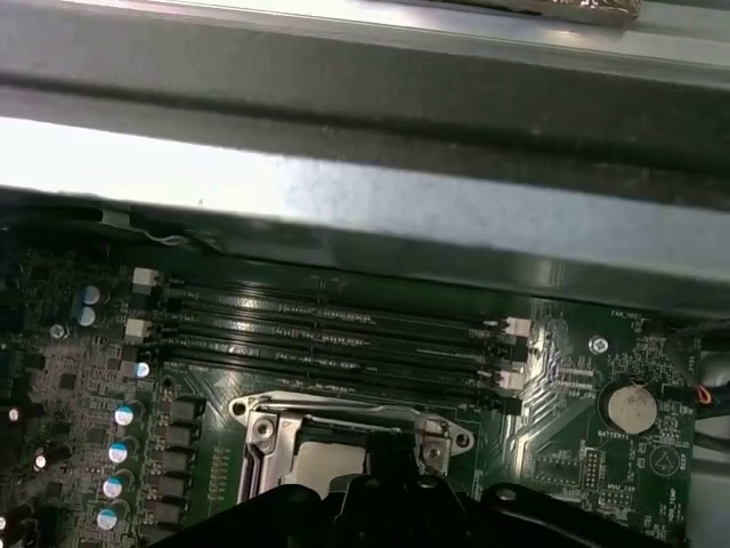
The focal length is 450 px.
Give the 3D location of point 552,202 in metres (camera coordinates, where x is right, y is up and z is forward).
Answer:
(0.018, 0.007, 0.044)

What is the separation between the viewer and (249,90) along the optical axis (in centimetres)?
4.4

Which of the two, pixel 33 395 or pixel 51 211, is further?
pixel 33 395

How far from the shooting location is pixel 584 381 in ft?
0.618

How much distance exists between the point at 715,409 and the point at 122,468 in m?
0.257

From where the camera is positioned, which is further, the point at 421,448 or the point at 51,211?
the point at 421,448

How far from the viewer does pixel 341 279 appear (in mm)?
191

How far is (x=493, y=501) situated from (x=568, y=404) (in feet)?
0.331

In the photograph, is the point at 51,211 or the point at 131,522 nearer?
the point at 51,211

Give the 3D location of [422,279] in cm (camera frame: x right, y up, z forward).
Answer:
(2.5, 0.0, 19.0)

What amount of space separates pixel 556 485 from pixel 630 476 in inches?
1.23

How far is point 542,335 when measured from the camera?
0.623 ft

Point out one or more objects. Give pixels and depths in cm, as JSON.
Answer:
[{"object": "cover", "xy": [265, 425], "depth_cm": 18.4}, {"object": "case wall", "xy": [365, 217], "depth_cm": 4.4}]

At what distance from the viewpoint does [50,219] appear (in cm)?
15.3

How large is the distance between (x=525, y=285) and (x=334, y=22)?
15.9 centimetres

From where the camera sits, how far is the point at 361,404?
187mm

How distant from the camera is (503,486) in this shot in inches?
4.30

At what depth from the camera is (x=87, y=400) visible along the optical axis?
19.0 centimetres
